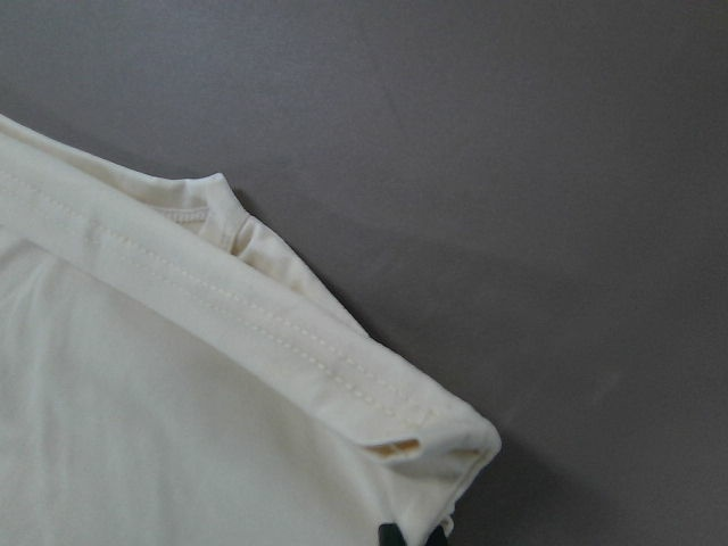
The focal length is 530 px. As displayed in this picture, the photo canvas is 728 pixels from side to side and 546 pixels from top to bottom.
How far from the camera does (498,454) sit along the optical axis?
178mm

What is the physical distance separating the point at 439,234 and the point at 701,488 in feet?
0.378

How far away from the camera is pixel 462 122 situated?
0.606 ft

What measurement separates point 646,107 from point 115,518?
243mm

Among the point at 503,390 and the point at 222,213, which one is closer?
the point at 503,390

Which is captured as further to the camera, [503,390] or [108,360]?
[108,360]

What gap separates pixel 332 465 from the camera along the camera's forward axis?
0.175m

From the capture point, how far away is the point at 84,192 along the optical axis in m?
0.205

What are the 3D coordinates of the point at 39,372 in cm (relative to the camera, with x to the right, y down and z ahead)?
(-13.5, 4.2, 21.6)

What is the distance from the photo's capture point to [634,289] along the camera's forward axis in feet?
0.559

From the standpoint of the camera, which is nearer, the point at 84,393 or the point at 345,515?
the point at 345,515

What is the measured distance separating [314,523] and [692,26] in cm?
20.4

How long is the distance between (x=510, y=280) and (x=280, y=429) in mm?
95

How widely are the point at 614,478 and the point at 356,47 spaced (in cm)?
17.3

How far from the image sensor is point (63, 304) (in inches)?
8.45

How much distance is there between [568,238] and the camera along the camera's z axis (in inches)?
6.92

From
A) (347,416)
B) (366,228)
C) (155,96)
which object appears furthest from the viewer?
(155,96)

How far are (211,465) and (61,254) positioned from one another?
4.10 inches

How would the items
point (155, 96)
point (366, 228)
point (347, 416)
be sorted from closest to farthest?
point (347, 416) < point (366, 228) < point (155, 96)

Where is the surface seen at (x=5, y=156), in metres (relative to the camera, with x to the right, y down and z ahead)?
(-0.148, -0.047, 0.215)

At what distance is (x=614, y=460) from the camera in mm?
170

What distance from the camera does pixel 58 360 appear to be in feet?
0.701

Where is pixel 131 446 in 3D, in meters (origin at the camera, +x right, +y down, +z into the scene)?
(-0.090, 0.067, 0.202)
